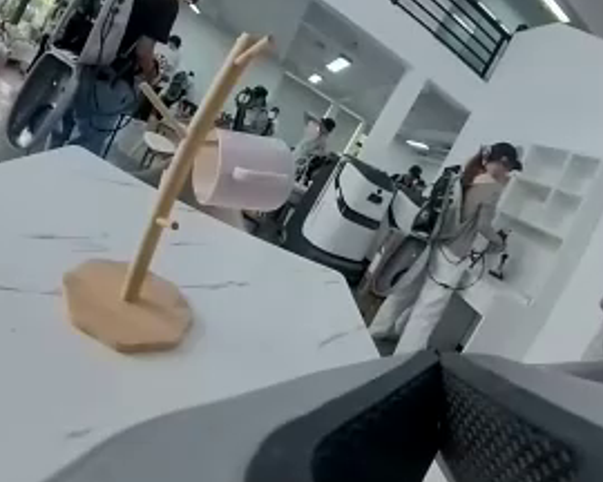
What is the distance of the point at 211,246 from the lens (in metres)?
0.694

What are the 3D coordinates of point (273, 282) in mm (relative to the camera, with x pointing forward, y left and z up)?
(685, 54, -79)

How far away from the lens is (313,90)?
4871 millimetres

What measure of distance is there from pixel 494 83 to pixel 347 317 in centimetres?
376.6

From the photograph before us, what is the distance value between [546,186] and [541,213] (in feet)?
0.689

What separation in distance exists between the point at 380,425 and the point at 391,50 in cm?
396.6

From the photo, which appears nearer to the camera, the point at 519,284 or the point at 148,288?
the point at 148,288

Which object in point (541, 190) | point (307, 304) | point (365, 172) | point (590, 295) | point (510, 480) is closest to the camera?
point (510, 480)

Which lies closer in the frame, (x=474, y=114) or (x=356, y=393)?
(x=356, y=393)

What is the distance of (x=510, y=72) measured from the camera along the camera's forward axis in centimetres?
295.5

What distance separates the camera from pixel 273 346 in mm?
496

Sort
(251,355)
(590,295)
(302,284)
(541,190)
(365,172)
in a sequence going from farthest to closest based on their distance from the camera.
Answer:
(365,172) → (541,190) → (590,295) → (302,284) → (251,355)

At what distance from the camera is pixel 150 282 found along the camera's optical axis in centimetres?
47.9

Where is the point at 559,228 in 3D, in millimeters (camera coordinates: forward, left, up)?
(1786, -1667, 31)

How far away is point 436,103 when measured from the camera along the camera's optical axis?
3.736 meters

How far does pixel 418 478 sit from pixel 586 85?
328.2cm

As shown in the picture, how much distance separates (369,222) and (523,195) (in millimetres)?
1411

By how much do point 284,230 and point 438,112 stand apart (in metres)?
2.448

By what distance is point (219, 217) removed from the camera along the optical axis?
4.306 feet

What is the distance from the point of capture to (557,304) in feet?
5.817

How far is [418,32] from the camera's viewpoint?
3219mm

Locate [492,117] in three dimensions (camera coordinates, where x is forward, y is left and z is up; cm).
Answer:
(299.1, -194.9, 131.2)

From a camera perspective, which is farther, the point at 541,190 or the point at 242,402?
the point at 541,190
